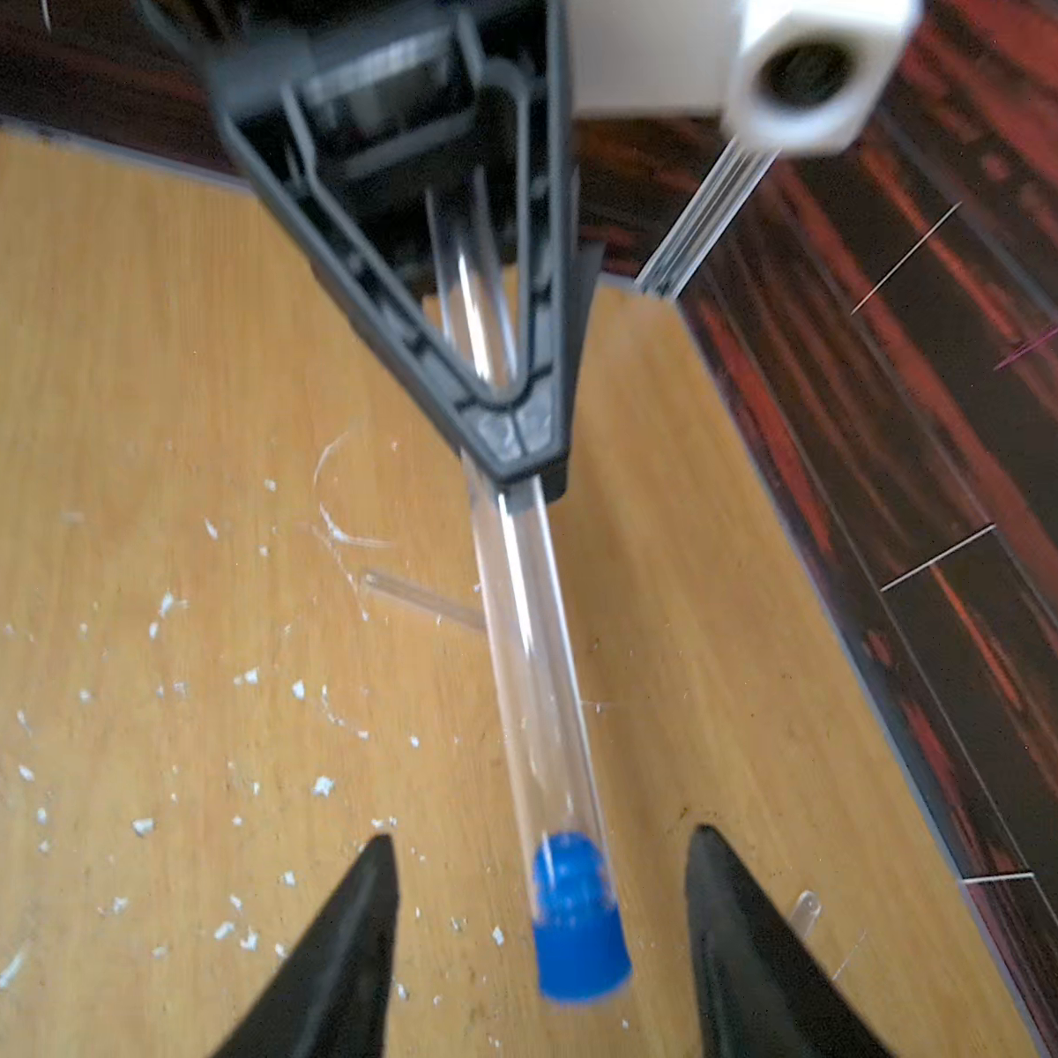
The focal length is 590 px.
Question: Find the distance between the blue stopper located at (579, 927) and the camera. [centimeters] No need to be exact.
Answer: 10

